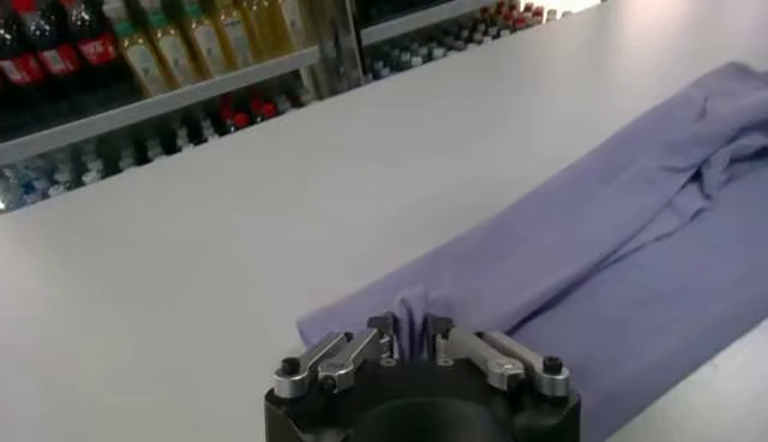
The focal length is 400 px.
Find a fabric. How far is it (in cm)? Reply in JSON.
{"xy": [612, 270], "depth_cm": 27.9}
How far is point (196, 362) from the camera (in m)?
0.274
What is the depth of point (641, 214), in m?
0.305
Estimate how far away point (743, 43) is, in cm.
53.4
